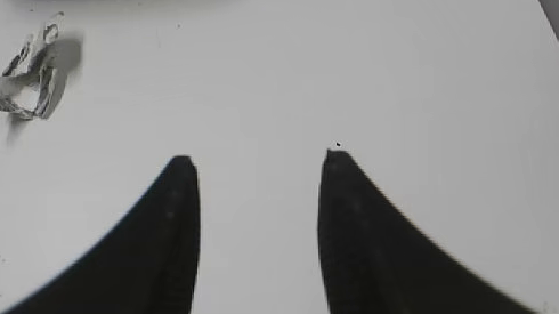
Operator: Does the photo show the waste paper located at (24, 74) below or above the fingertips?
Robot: above
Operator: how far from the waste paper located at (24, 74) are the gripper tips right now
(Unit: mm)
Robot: 330
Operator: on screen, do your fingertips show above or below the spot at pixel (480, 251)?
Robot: above
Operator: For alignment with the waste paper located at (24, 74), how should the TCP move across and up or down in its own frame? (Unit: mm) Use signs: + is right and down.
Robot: -165, 88
